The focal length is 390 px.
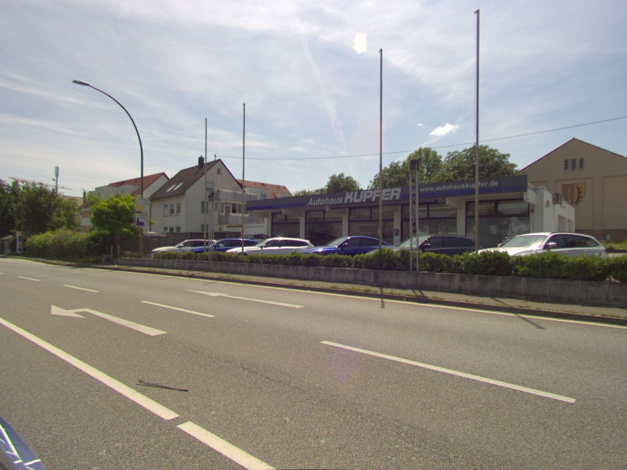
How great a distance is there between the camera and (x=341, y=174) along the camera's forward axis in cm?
5774

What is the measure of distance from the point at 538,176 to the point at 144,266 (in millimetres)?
46877

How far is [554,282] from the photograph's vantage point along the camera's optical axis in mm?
8330

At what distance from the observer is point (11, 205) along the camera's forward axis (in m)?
58.6

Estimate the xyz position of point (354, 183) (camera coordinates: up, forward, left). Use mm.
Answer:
(7214, 55977, -5861)

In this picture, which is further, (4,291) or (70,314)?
(4,291)

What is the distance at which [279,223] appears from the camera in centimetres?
3201

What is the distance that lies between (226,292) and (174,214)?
40.7m

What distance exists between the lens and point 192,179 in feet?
163

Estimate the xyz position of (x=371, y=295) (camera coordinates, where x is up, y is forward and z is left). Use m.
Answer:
(-1.47, 9.83, -1.46)

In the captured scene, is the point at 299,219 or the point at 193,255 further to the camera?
the point at 299,219

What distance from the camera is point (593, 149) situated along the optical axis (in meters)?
45.5

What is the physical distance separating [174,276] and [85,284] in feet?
11.4

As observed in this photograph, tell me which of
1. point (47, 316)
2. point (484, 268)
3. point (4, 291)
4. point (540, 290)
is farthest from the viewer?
point (4, 291)

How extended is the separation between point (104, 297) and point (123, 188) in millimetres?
62218

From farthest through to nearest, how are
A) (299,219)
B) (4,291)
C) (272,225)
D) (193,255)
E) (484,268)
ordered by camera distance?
(272,225) > (299,219) > (193,255) > (4,291) > (484,268)

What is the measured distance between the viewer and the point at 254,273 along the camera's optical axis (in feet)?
50.0

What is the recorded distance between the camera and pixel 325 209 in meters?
27.8

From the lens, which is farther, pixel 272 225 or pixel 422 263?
pixel 272 225

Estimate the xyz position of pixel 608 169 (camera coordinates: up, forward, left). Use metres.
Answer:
(7.26, 44.65, -33.52)

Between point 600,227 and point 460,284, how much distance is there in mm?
45778

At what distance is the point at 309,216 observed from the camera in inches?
1178

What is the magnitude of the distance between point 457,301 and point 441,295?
0.88 metres
